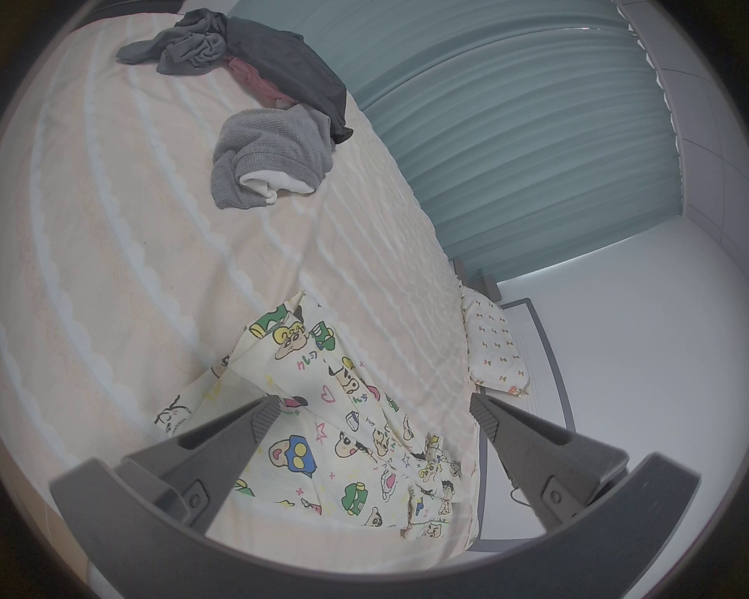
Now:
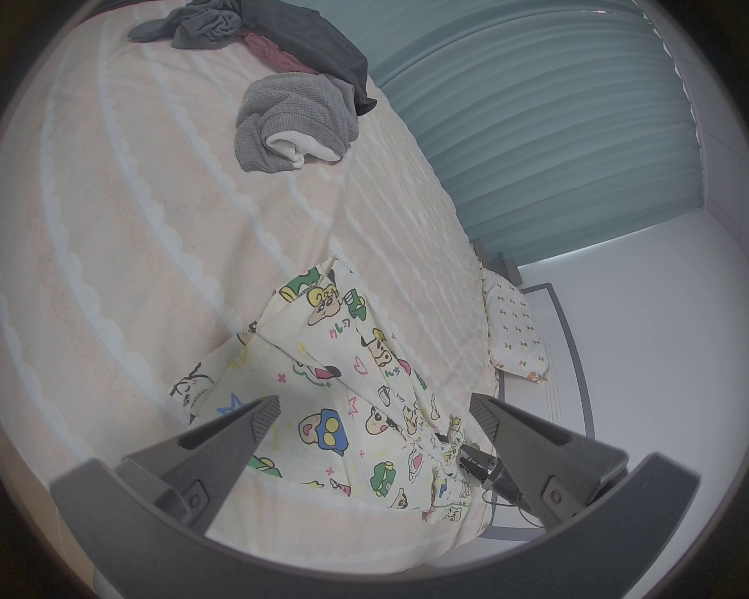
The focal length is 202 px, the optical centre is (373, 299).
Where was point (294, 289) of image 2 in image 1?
[263, 326]
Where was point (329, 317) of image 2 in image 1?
[296, 350]
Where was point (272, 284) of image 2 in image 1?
[244, 320]
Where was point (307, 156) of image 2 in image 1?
[280, 191]
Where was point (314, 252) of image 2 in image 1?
[283, 288]
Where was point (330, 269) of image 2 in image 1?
[298, 305]
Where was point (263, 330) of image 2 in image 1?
[234, 365]
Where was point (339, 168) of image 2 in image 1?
[312, 200]
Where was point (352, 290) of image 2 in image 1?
[321, 322]
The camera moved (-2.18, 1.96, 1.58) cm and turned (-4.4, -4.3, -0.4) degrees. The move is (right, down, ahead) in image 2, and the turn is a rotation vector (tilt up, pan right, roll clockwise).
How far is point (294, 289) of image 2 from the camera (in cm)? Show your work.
Same point in image 1: (263, 326)
Lens distortion: too large to triangulate
Depth ≈ 17.1 cm
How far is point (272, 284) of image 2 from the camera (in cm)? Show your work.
Same point in image 1: (244, 320)
Lens distortion: too large to triangulate
Depth ≈ 17.5 cm
